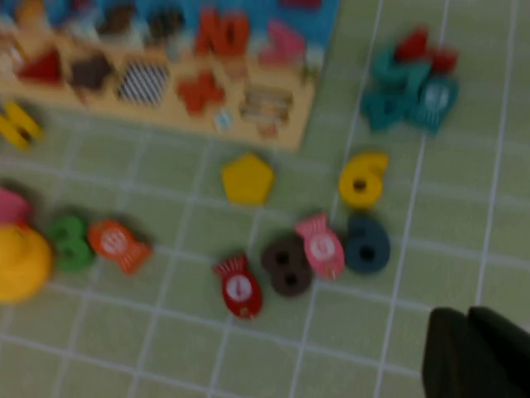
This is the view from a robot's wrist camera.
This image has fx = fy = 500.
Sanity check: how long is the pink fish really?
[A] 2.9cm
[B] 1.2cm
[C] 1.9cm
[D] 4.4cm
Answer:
[D]
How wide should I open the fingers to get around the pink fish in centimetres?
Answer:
2.5cm
